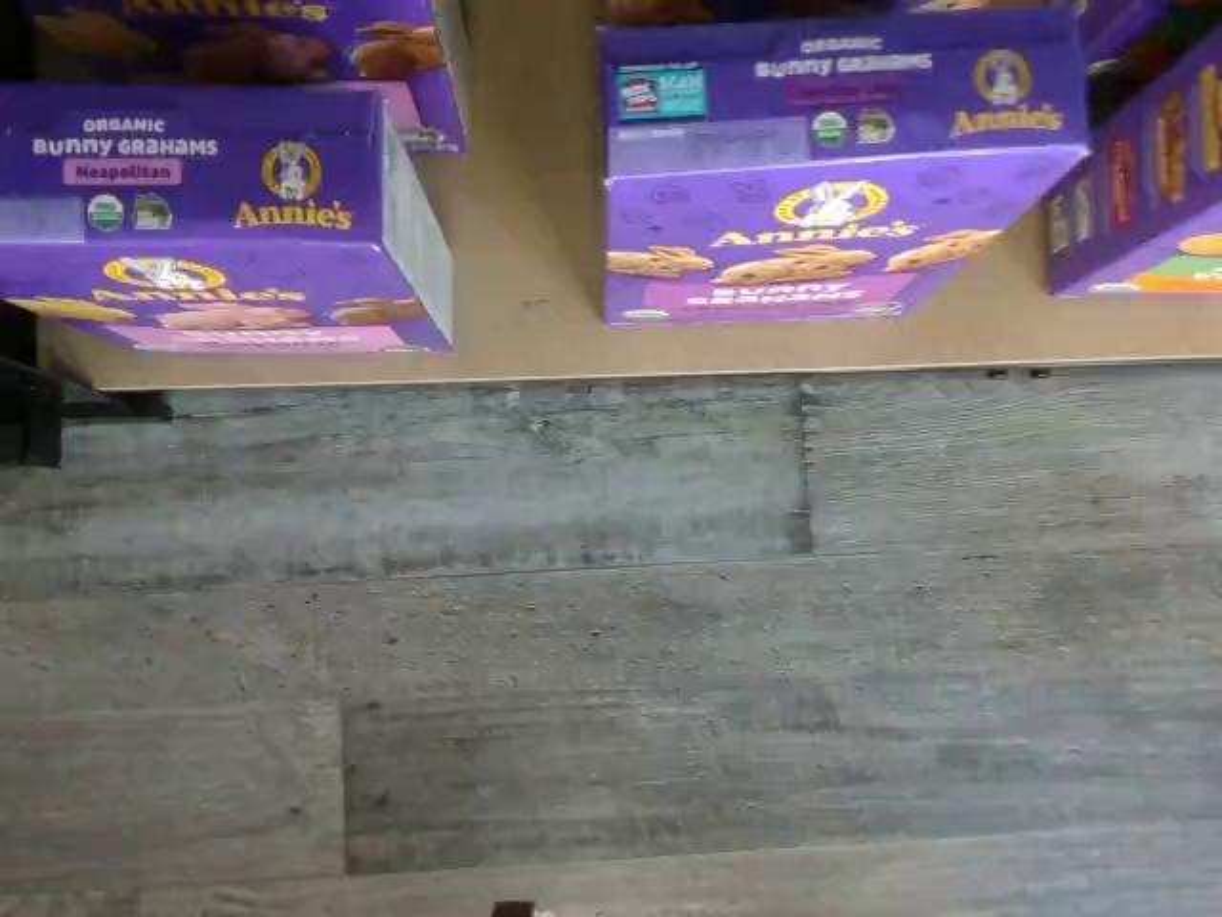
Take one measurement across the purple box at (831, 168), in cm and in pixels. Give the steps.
Actual size ≈ 13.8 cm
Endpoints: (605, 179), (1084, 156)
Apparent size = sqrt((1084 - 605)^2 + (179 - 156)^2) = 480 px
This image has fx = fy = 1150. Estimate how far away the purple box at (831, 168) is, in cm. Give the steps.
Depth = focal length * actual size / apparent size = 1150 * 13.8 / 480 = 33.1 cm
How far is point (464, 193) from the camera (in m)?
0.525
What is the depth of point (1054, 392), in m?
0.597
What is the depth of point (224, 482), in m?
0.582
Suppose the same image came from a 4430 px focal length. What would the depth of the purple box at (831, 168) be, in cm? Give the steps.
Depth = focal length * actual size / apparent size = 4430 * 13.8 / 480 = 127.4 cm
